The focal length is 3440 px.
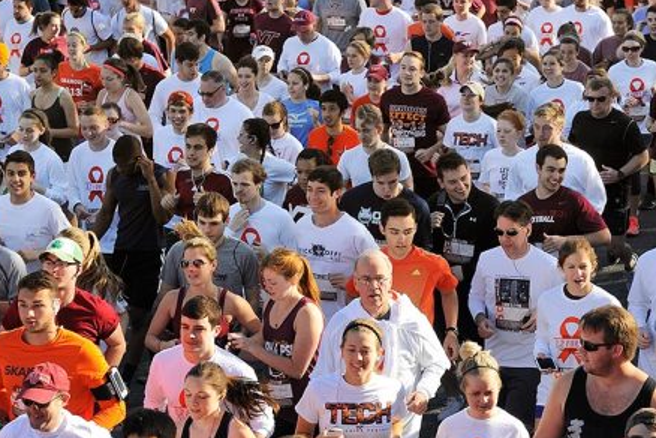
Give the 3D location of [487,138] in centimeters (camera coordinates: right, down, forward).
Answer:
(116, -58, 2505)

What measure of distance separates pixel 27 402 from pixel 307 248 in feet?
20.4

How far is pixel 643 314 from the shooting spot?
18459 mm

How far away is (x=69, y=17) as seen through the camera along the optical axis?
35354mm

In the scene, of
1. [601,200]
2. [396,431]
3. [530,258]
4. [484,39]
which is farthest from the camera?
[484,39]

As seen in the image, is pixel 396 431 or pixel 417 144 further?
pixel 417 144

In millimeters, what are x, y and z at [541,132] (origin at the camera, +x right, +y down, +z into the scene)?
(1396, -563, 22512)

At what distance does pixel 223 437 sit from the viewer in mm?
14509

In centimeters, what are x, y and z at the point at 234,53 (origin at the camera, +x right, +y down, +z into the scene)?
(-97, -171, 3573)

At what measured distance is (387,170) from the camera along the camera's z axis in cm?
2108

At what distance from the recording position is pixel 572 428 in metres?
14.3

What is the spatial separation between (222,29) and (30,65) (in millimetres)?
4666

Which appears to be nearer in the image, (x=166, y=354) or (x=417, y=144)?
(x=166, y=354)

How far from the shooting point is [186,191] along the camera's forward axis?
912 inches

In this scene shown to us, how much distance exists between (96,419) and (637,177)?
43.3 ft

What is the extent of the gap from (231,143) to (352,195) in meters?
3.86

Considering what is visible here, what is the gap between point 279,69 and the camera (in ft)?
102

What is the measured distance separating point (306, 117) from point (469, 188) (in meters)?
6.10

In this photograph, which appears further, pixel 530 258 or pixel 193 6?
pixel 193 6

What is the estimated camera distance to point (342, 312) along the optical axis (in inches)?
679

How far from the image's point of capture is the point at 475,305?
19.0 metres

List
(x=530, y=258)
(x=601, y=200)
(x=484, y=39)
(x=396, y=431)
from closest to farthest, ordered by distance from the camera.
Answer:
(x=396, y=431) → (x=530, y=258) → (x=601, y=200) → (x=484, y=39)

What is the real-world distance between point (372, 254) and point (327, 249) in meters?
2.84
